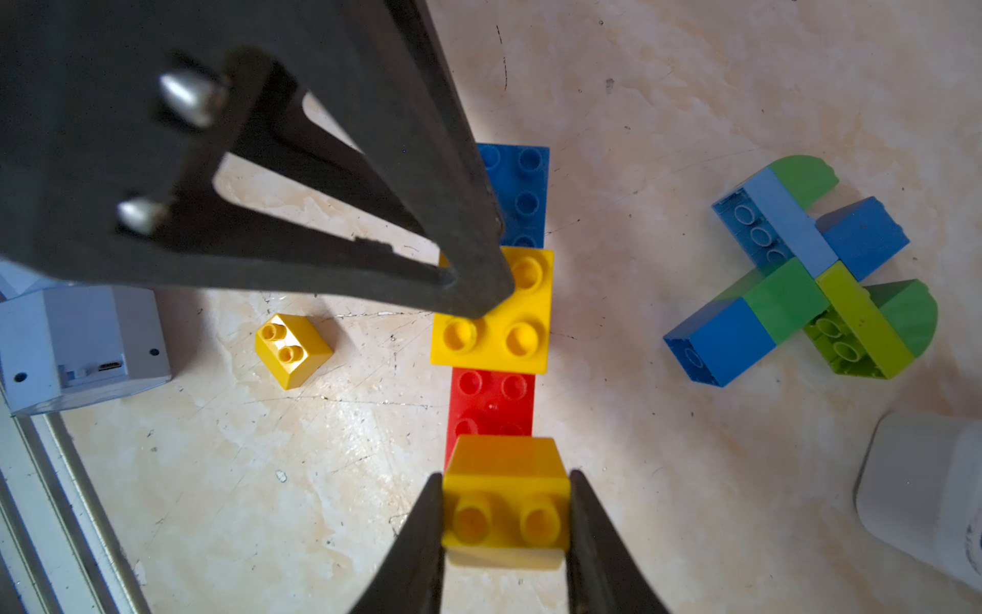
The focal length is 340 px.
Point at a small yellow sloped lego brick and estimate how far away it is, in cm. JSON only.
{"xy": [291, 348], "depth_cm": 19.4}
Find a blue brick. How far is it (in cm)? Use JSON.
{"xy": [861, 231], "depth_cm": 19.6}
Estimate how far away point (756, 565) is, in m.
0.208
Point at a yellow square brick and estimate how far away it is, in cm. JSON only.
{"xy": [506, 480], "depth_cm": 8.5}
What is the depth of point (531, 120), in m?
0.240
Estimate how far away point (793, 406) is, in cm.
21.7
